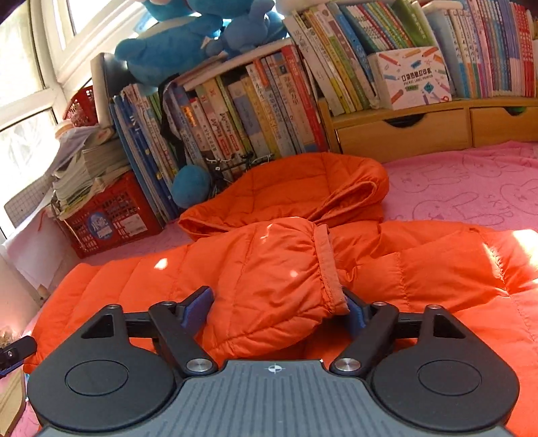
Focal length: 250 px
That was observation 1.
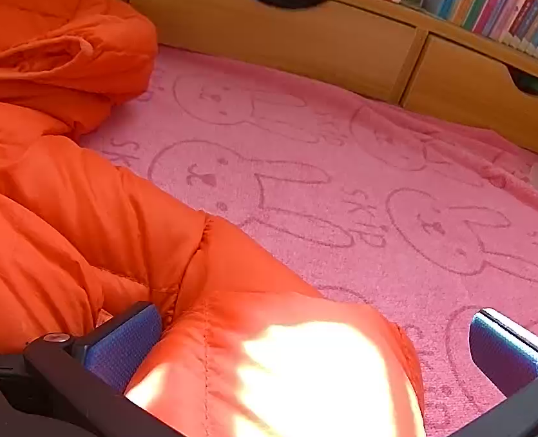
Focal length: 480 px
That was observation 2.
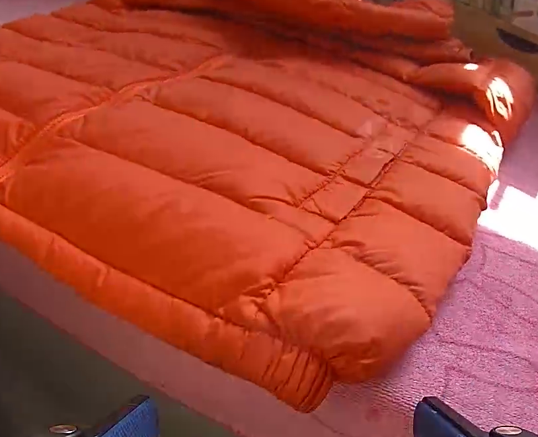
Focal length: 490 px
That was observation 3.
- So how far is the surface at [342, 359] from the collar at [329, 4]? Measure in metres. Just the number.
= 0.336
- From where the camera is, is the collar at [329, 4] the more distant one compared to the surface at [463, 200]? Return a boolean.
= True
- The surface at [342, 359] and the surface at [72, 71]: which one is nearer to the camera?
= surface at [342, 359]
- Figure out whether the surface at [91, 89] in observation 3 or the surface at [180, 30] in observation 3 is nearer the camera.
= surface at [91, 89] in observation 3
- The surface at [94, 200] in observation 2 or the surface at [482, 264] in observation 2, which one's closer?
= surface at [94, 200] in observation 2
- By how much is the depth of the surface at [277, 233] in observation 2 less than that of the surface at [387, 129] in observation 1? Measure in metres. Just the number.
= 0.107
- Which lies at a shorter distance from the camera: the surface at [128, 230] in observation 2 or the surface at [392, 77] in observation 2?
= surface at [128, 230] in observation 2
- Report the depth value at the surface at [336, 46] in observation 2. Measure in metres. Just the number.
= 0.357
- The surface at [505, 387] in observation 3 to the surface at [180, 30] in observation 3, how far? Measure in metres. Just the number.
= 0.379
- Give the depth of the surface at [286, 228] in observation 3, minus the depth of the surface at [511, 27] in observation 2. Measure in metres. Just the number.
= -0.173
